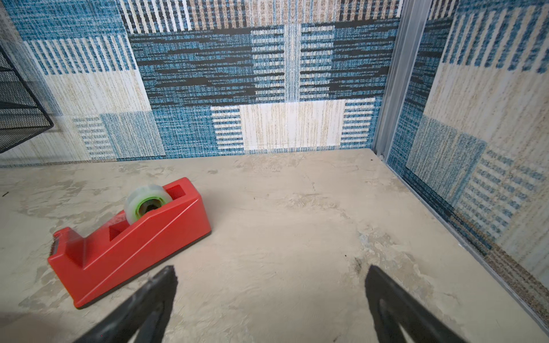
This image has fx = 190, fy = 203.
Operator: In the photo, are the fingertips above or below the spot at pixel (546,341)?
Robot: above
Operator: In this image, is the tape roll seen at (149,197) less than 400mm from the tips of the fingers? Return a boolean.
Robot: true
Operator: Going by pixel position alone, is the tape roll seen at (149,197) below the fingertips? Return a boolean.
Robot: false
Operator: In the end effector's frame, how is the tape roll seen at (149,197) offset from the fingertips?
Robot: left: 146mm; down: 41mm; forward: 128mm
